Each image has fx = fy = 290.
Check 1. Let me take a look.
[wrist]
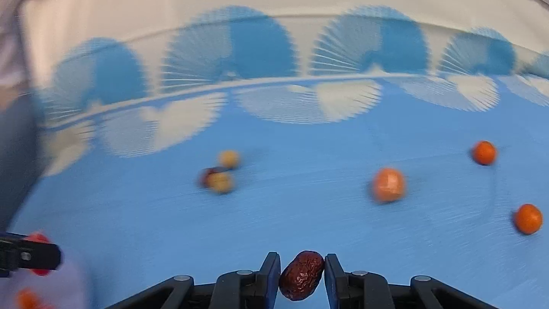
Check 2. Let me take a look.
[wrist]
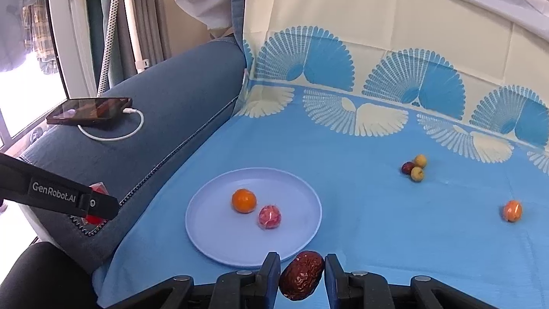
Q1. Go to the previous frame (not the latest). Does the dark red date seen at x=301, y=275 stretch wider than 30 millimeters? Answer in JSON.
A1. {"value": false}

